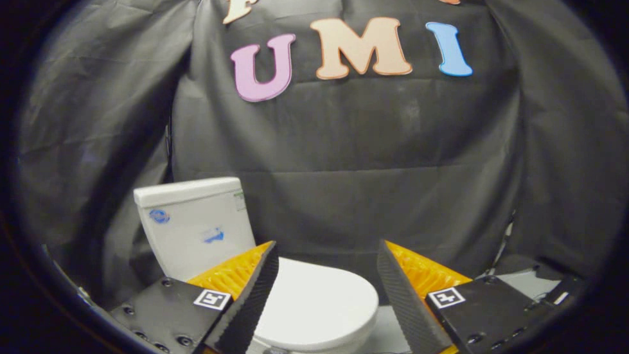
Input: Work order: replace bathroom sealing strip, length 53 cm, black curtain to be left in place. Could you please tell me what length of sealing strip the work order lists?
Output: 53 cm
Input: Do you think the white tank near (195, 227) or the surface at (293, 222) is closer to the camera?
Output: Between the surface at (293, 222) and the white tank near (195, 227), the nearer to the camera turns out to be the white tank near (195, 227).
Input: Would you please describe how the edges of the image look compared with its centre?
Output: The corners are dark and the view is curved, as if through a fisheye lens, while the centre is brighter.
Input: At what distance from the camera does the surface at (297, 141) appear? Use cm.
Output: By my estimate, the surface at (297, 141) is 73 centimeters from the camera.
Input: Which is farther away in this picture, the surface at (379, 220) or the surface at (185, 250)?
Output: Measured from the camera, the farther of the surface at (379, 220) and the surface at (185, 250) is the surface at (379, 220).
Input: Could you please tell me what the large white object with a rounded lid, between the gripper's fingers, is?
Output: It is a toilet with its lid closed.
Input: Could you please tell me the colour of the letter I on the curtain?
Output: Light blue
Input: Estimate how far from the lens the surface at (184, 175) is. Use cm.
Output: The estimated depth of the surface at (184, 175) from the camera is 81 centimeters.
